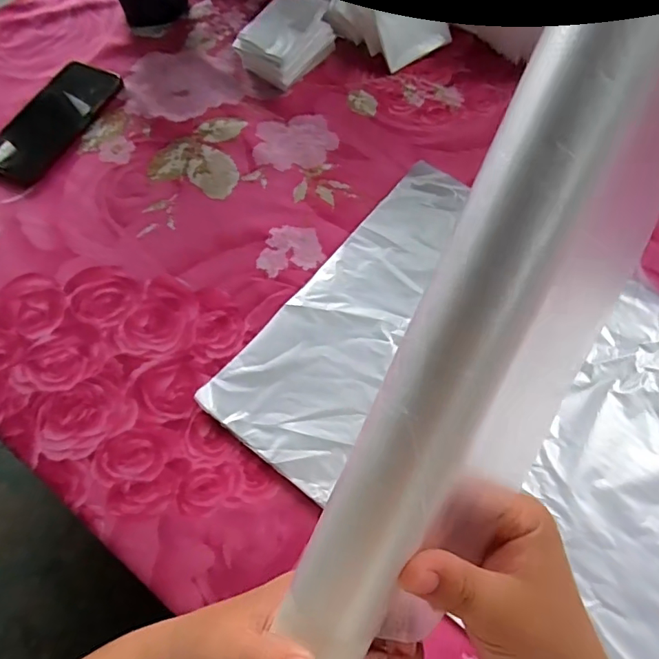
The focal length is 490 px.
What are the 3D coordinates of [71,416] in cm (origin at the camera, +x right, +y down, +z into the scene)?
(-21.5, 7.3, 41.5)

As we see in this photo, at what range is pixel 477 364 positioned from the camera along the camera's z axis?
0.555ft

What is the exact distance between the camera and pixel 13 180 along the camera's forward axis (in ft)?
1.709

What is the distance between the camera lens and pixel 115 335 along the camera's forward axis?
1.434ft

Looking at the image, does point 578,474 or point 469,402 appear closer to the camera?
point 469,402

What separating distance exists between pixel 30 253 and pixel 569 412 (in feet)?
1.652

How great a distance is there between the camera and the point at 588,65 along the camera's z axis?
0.519 ft

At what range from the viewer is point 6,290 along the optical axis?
1.540 ft

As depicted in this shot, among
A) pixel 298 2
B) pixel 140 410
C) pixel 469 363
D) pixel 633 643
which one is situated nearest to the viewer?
pixel 469 363

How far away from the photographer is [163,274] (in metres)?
0.460

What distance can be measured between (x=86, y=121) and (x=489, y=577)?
57.7 cm

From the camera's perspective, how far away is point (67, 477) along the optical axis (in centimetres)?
39.5

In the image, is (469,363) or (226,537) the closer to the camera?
(469,363)

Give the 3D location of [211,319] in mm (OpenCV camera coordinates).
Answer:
(-104, -8, 437)

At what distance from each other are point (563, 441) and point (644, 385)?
8.1 centimetres

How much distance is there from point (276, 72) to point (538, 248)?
0.445 m

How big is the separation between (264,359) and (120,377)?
0.123 m

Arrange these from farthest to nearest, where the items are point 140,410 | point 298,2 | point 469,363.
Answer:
point 298,2, point 140,410, point 469,363

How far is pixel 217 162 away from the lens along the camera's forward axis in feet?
1.675

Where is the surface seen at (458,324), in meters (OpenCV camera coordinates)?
(0.045, -0.001, 0.167)

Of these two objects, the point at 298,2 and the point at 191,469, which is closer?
the point at 191,469

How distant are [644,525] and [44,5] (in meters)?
0.839

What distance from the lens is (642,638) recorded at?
0.299 metres
